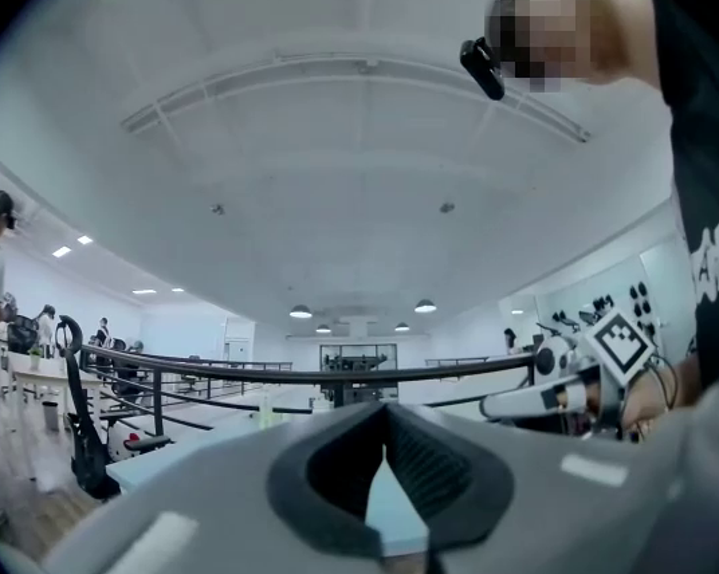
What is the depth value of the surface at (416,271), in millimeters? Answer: 5458 millimeters.
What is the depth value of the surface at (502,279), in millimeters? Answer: 3446 millimeters.
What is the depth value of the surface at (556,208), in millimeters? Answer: 2150 millimeters.
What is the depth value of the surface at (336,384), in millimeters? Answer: 1108 millimeters.
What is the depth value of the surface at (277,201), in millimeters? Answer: 3271 millimeters.
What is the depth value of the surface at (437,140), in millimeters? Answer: 2181 millimeters.
